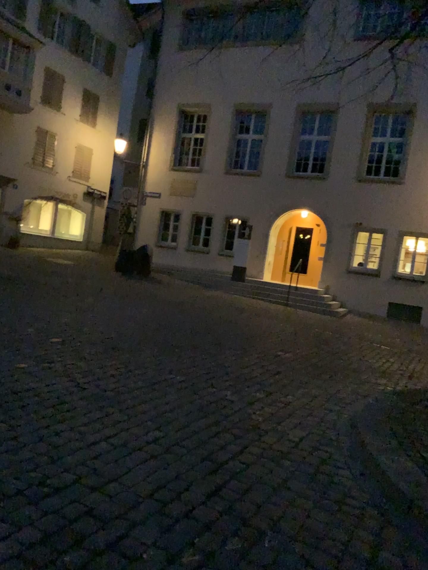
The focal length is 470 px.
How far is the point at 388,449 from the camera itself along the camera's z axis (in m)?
3.44

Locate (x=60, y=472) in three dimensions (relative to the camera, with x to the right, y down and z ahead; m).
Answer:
(-0.83, 1.05, 2.56)

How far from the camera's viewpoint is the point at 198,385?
15.2 ft

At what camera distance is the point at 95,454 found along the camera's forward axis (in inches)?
111

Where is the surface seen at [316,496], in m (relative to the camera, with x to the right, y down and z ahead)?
(0.60, 1.26, 2.74)

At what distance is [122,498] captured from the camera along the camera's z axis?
2400 millimetres

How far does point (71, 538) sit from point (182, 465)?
0.94 metres

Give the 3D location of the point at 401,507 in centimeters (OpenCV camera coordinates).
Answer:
(106, 130, 268)

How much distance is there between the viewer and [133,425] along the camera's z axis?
336cm

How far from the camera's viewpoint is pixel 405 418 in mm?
4062

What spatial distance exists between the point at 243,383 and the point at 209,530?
273 cm

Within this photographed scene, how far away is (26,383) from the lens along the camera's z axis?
12.6 ft

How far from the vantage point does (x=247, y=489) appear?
270cm

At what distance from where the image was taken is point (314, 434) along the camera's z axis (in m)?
3.75
